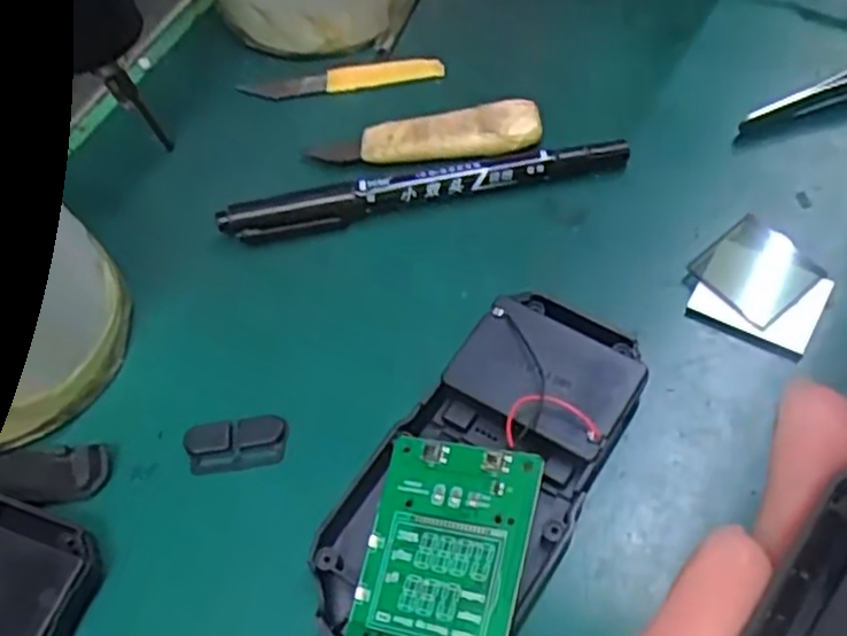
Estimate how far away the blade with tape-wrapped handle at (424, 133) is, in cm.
27.6
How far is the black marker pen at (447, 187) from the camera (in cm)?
26.6
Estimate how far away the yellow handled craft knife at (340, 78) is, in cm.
29.5
